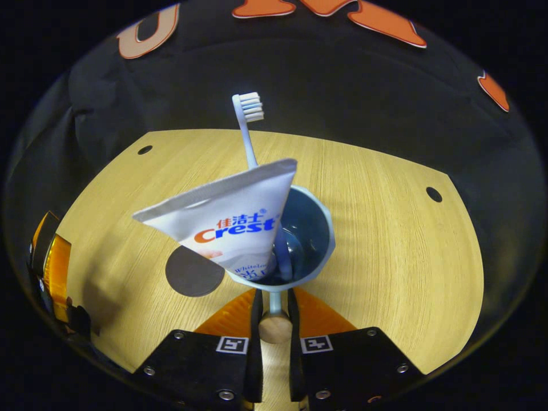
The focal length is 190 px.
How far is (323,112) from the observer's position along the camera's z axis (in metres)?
0.361

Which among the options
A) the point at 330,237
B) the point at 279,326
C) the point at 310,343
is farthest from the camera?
the point at 330,237

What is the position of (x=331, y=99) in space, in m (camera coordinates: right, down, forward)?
(0.129, -0.272, 0.333)

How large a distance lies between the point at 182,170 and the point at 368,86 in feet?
1.398

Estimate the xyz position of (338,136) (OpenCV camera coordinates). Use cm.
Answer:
(15.2, -18.7, 39.0)

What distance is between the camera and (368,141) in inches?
14.88

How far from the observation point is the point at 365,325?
0.139m

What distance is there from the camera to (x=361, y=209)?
246 mm

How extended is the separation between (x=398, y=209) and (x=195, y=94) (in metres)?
0.549

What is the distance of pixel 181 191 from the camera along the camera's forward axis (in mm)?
265

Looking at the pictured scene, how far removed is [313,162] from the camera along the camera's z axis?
0.330 metres

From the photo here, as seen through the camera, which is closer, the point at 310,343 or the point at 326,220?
the point at 310,343

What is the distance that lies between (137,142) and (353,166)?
0.582 meters

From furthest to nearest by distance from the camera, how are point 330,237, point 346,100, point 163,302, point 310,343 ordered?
1. point 346,100
2. point 163,302
3. point 330,237
4. point 310,343

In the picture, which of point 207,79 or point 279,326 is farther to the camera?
point 207,79

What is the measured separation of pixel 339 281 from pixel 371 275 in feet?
0.136

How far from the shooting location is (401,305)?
14.7 centimetres

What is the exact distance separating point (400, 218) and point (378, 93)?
0.996ft

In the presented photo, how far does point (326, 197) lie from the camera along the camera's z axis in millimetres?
266

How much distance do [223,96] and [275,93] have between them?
135mm

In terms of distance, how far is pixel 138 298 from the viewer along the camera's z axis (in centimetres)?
15.0

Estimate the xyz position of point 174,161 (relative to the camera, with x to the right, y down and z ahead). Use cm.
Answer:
(-19.8, -10.1, 32.2)

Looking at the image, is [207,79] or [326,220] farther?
[207,79]
